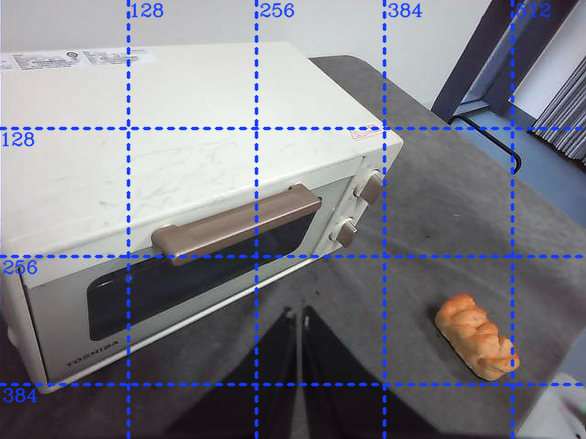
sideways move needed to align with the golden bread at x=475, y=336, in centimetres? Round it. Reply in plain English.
Roughly 21 centimeters right.
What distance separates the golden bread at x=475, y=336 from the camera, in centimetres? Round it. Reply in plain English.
The golden bread at x=475, y=336 sits about 50 centimeters away.
